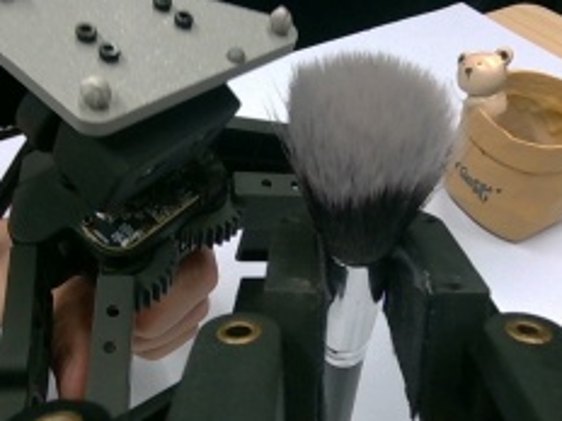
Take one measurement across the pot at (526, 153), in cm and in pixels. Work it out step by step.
True size ≈ 9.8 cm
Opposite edges: (480, 224), (542, 74)
Size in the image = √((542 − 480)² + (224 − 74)²) = 162 px
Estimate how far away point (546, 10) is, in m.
0.580
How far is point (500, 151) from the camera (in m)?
0.287
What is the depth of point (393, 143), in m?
0.076
